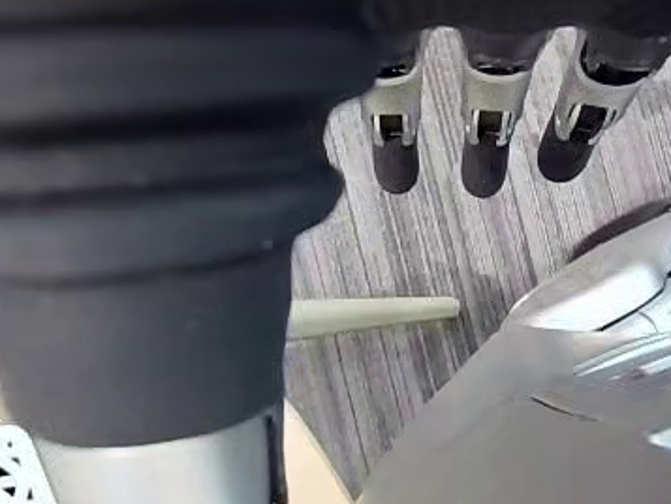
I'd like the distance from the camera to the spot at pixel <44, 497>.
a: 28 cm
b: 47 cm
-> a
depth from camera for the spot at pixel <309, 78>
a: 1 cm
b: 5 cm
c: 3 cm
-> b
Determine the distance from the spot at pixel <339, 341> to the spot at pixel <309, 78>.
a: 129 cm
b: 63 cm
-> b
Could you estimate how far the spot at pixel <339, 341> is from the camera?
a: 44 cm
b: 67 cm
c: 19 cm
d: 29 cm
-> b
Can you tell how far the spot at pixel <418, 298> is from the camera?
a: 59 cm
b: 114 cm
c: 30 cm
d: 16 cm
-> a
